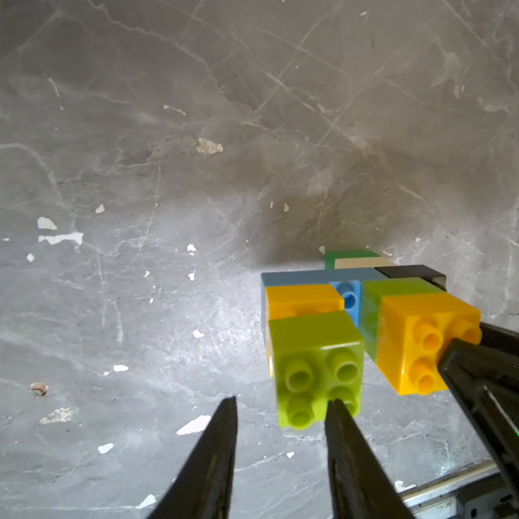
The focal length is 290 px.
Question: How should I move — left/right, up/down — so the gripper aims at the square lime-green studded plastic brick near column 316, row 343?
Answer: 0.014 m to the right, then 0.017 m up

Question: How far ahead of the fingertips is the square lime-green studded plastic brick near column 316, row 343, measured along the gripper's pointing direction?
Answer: 0.015 m

